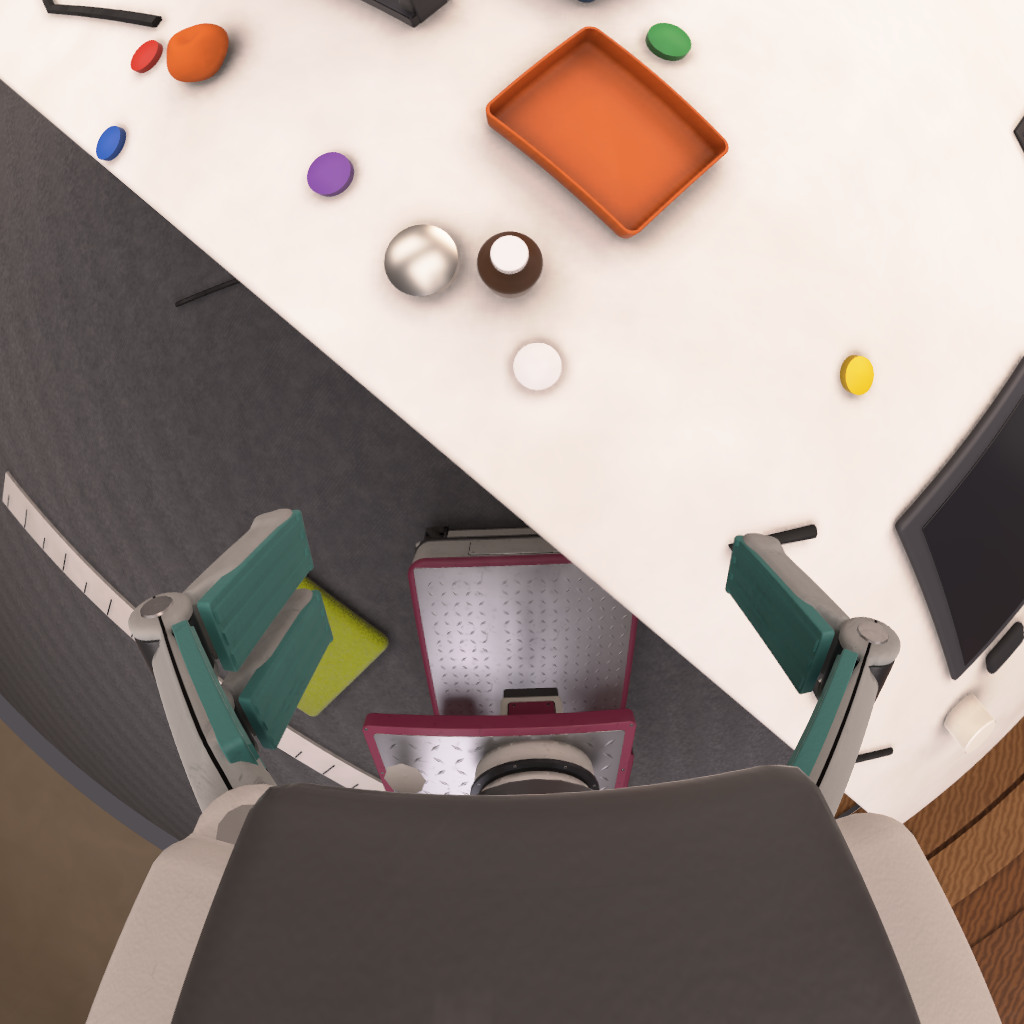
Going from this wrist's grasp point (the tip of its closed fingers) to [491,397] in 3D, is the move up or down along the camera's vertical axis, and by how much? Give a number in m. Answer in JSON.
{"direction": "up", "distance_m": 0.115}

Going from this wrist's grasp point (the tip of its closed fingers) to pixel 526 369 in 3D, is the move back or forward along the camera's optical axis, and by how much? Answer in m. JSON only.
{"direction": "forward", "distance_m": 0.249}

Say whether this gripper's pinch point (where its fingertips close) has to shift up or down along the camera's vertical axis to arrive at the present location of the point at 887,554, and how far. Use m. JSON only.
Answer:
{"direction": "down", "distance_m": 0.036}

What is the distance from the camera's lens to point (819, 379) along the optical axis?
0.390m

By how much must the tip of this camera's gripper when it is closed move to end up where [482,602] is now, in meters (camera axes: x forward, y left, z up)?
(0.951, 0.071, -0.190)

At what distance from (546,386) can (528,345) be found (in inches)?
1.48

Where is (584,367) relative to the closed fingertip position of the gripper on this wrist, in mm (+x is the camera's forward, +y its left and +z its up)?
(261, -58, 140)

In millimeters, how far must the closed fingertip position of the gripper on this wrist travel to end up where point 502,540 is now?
993

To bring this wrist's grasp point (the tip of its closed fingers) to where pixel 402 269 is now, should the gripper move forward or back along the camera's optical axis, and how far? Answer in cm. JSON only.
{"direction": "forward", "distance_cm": 20.6}

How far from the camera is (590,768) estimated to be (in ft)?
1.812

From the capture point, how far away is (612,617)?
110.0 cm

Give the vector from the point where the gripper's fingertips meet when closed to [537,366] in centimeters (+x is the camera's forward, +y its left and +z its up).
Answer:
(24.8, -1.8, 13.6)

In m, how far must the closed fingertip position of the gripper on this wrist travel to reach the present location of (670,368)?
0.326

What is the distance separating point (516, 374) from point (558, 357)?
0.123ft

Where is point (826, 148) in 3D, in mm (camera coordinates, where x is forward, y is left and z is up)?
(295, -301, 348)

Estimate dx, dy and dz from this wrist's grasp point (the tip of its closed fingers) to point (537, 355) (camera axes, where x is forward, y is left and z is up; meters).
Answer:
(0.244, -0.017, 0.144)

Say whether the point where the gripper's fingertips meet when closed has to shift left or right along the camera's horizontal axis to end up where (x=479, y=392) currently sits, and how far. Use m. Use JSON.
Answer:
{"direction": "left", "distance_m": 0.031}

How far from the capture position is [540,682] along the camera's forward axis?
118.4 cm

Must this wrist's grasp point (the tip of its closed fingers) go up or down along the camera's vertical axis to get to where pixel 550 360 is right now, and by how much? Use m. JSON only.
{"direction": "up", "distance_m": 0.141}

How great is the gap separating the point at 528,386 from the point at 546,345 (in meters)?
0.038
